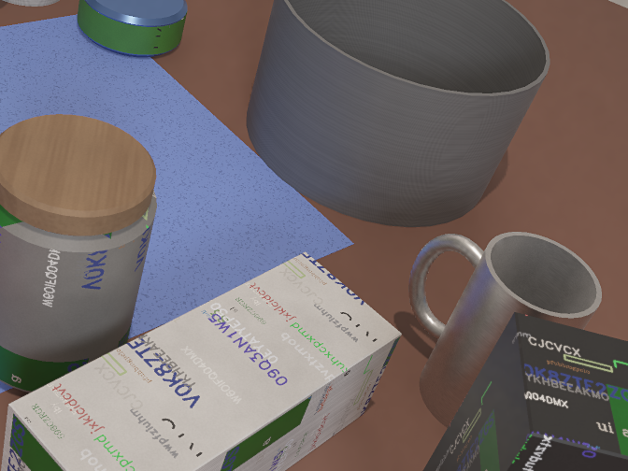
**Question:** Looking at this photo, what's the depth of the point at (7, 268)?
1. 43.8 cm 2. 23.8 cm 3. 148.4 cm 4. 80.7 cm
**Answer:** 1

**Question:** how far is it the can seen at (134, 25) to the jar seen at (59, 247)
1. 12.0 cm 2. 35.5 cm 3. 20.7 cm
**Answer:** 2

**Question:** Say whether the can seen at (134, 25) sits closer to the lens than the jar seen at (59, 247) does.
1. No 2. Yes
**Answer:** 1

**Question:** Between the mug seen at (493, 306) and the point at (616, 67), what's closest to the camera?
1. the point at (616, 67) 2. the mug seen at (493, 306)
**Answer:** 2

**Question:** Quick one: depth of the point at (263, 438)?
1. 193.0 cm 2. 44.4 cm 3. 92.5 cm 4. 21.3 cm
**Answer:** 2

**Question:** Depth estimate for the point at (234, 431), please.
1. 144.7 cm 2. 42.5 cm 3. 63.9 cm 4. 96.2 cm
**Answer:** 2

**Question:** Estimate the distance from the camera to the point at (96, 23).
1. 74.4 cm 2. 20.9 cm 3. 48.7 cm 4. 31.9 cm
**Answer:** 1

